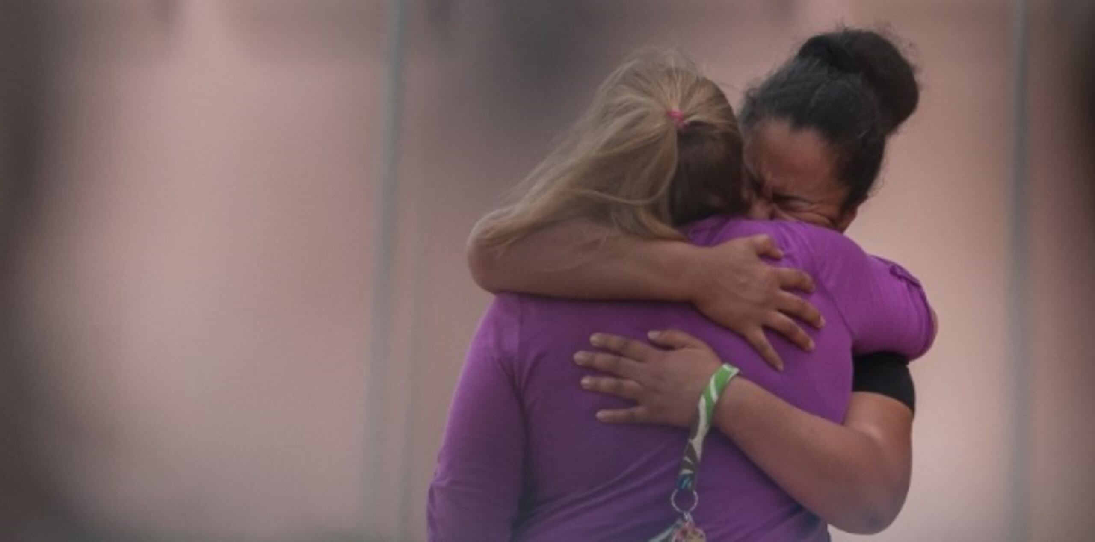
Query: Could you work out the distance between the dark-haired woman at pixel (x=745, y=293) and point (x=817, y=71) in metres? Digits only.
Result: 0.39
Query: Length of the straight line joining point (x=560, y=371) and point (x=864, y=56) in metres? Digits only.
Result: 0.63
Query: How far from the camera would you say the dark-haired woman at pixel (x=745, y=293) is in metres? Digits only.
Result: 2.55
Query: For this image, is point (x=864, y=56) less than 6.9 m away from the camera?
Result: Yes
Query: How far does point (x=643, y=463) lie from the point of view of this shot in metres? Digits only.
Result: 2.56
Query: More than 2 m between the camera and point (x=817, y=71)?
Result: Yes
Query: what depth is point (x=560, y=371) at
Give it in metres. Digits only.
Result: 2.57
